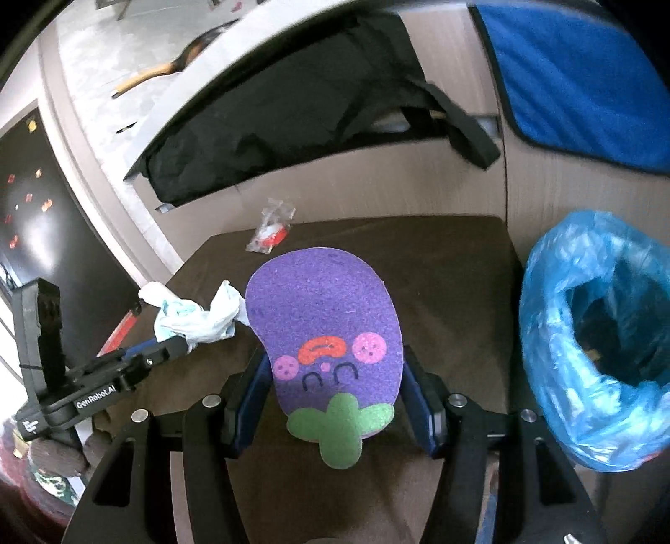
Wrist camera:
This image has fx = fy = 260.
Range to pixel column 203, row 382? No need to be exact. approx. 236 millimeters
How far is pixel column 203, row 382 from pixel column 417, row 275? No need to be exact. approx. 249 millimeters
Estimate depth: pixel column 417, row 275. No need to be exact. approx. 246 millimeters
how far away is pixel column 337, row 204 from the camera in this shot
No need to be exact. approx. 377 millimeters
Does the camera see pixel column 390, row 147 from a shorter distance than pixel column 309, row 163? yes
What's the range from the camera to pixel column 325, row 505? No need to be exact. approx. 122 millimeters
